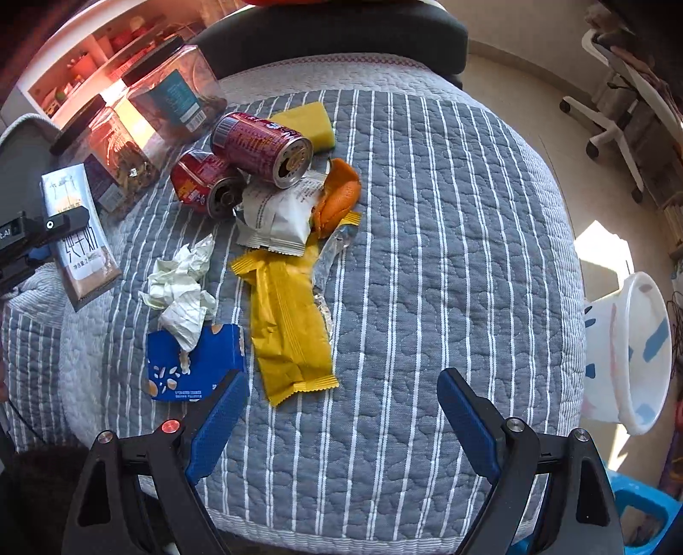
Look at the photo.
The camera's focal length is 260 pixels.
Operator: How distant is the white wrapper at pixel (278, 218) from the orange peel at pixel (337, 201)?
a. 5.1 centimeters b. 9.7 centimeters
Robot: a.
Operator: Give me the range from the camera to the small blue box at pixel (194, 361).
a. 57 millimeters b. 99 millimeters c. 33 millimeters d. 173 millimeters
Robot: d.
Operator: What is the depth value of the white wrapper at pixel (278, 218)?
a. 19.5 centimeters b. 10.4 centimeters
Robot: a.
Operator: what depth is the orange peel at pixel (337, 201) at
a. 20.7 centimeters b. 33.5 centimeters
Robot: a.
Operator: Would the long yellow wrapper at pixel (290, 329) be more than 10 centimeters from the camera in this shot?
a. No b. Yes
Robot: b.
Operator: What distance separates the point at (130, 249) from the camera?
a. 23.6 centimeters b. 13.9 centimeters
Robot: a.
